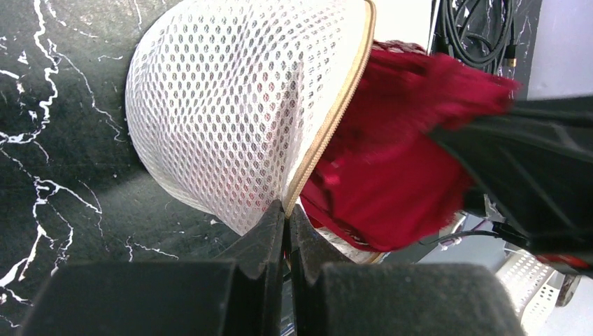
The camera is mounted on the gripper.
**Where along the depth axis is point [177, 225], counting from the camera (cm)? Roughly is fine. Leave out the unit.**
23

**Which is the more faraway one, point [97, 123] or point [586, 190]?**
point [97, 123]

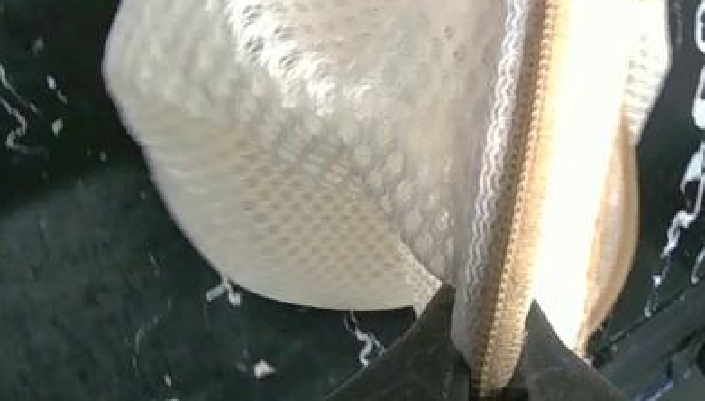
**Where along the depth axis is point [285, 300], counting from the camera (cm)? Roughly is fine. Leave out the unit.**
21

**Which is the more faraway one, point [689, 31] or point [264, 232]?**
point [689, 31]

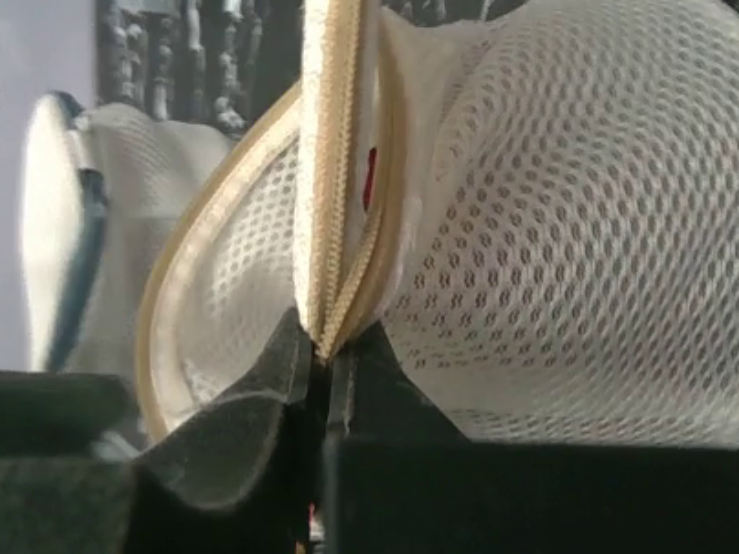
**Where along the depth axis is point [708, 97], counting from the camera (cm)? Roughly is fine. Leave out the unit.**
18

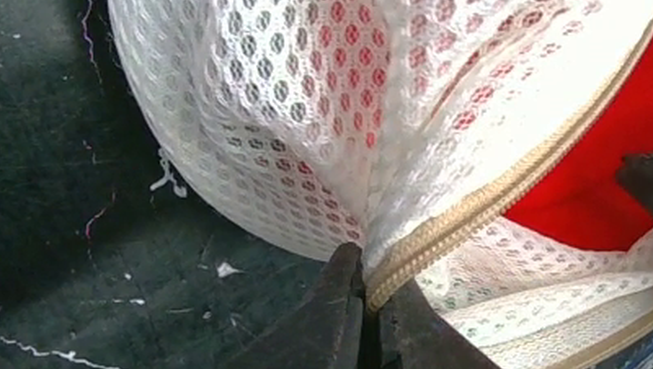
**Where along the depth axis is point [304, 191], counting from the camera (cm)? Roughly is fine. Leave out the unit.**
14

